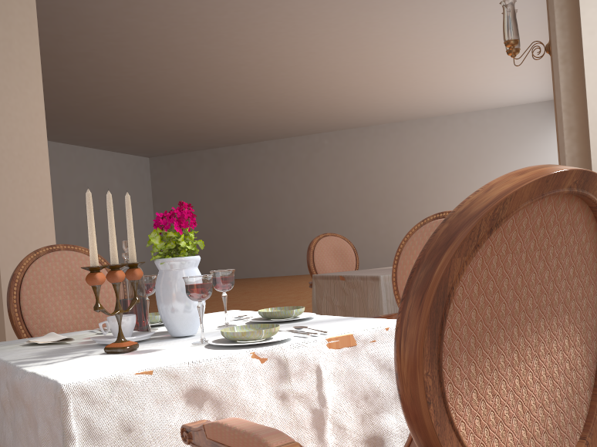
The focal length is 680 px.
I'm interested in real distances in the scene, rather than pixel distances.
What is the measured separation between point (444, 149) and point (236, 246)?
6.68 meters

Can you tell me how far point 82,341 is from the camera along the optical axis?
1576 mm

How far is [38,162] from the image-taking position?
5.64 m

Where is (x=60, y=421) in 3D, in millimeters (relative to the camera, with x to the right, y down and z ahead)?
(-376, 313, 1056)

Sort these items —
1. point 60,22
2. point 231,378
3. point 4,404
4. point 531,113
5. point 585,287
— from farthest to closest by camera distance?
point 531,113, point 60,22, point 4,404, point 231,378, point 585,287

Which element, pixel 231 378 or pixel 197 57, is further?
pixel 197 57

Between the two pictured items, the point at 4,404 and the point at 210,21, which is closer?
the point at 4,404

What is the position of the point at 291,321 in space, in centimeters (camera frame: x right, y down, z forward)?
(-2, 24, 165)

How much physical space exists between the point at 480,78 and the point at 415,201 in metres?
5.00

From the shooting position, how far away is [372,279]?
11.4 feet

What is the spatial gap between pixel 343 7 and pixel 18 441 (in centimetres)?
881

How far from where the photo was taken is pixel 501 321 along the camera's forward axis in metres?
0.80

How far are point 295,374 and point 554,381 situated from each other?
1.74 feet

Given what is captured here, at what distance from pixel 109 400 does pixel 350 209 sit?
60.3ft

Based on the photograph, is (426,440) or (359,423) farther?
(359,423)

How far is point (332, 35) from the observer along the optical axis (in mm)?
10571

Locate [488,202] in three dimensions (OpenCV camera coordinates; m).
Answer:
(0.20, -0.02, 0.73)

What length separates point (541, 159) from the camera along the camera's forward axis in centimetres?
1765

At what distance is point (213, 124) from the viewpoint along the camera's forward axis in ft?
55.4

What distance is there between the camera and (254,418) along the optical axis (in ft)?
3.98

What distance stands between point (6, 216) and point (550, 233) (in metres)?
5.11

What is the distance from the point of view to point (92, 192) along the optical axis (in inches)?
736

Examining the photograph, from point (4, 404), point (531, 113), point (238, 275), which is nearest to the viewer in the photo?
point (4, 404)
